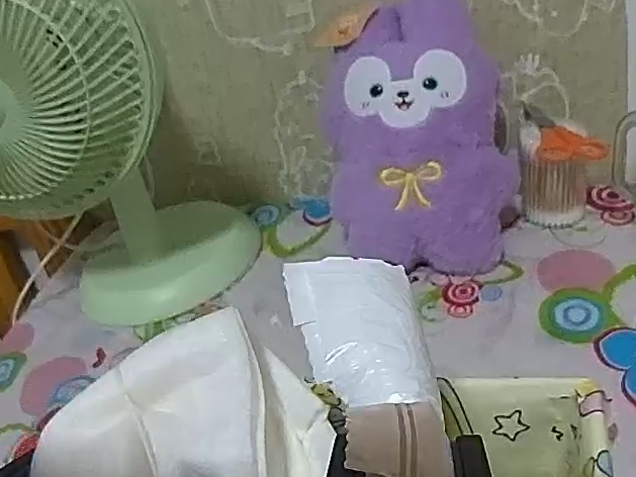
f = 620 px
<question>To keep the green fan from colliding with the plastic-wrapped white roll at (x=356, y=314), which sideways direction in the image should it not be moved, left or right?</question>
<answer>right</answer>
<question>Which statement about distance from the camera is false: the green fan is nearer or the plastic-wrapped white roll is nearer?</question>
<answer>the green fan is nearer</answer>
<question>With pixel rows counted downward from the top edge, which has the larger row number, the plastic-wrapped white roll or the green fan?</question>
<answer>the plastic-wrapped white roll</answer>
<question>If the plastic-wrapped white roll and the green fan were lined up directly in front of the lens without changing how far each is from it, which would stay fully visible, the green fan or the plastic-wrapped white roll?</question>
<answer>the plastic-wrapped white roll</answer>
<question>Rotate the picture so its left edge becomes the top. Is the green fan now above or below the plastic-wrapped white roll?</question>
<answer>above</answer>
